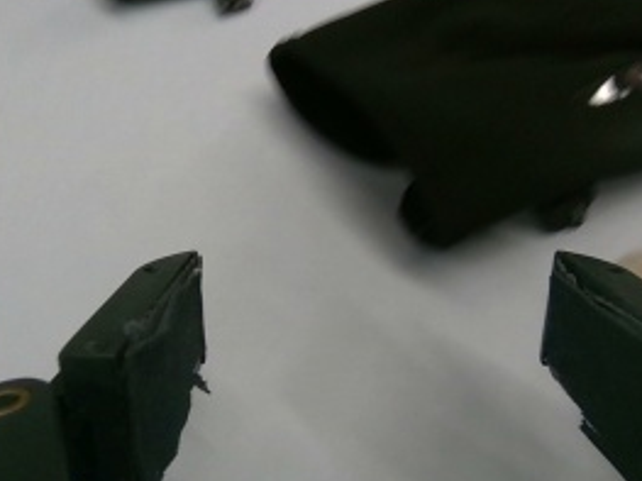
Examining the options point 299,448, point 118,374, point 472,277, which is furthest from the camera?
point 472,277

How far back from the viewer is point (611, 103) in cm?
14.7

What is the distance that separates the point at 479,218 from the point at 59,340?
4.46 inches

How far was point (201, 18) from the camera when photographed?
210 millimetres

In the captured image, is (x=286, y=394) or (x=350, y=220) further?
(x=350, y=220)

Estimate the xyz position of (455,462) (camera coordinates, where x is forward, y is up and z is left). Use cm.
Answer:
(11.7, -5.0, -3.0)

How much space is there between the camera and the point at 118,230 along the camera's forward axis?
15.6 cm

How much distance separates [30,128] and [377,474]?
157 millimetres

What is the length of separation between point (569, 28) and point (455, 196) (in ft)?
0.235

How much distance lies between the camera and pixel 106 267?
0.149 meters

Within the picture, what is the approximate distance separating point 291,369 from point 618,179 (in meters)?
0.111

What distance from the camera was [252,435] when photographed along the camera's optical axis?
12.3cm

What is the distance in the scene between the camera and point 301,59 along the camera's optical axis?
0.536 feet

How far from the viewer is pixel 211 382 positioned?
5.12 inches

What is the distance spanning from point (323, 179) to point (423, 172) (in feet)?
0.123

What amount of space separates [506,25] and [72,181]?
0.465ft

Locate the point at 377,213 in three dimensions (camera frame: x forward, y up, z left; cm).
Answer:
(15.4, 0.8, -1.6)

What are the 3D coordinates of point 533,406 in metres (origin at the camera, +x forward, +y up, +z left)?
(0.123, -0.039, -0.050)

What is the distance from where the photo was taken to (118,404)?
66 mm

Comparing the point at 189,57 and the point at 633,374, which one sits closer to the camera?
the point at 633,374

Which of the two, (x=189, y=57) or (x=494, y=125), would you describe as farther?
(x=189, y=57)

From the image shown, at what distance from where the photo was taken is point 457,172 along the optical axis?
0.135 m

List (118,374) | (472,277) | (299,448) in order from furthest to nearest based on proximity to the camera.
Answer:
1. (472,277)
2. (299,448)
3. (118,374)
